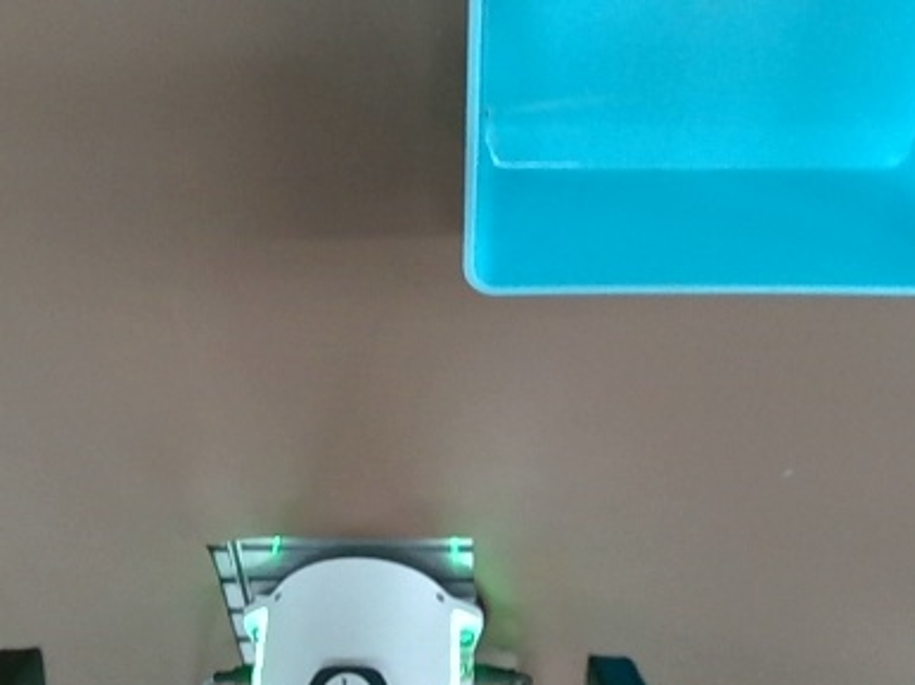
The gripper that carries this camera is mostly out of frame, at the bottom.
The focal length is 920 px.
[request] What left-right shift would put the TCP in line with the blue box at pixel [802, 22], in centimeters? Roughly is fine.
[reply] right 21 cm
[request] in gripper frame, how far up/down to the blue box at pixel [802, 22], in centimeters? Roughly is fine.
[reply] up 18 cm
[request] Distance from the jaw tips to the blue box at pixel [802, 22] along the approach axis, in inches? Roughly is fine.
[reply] 11 in
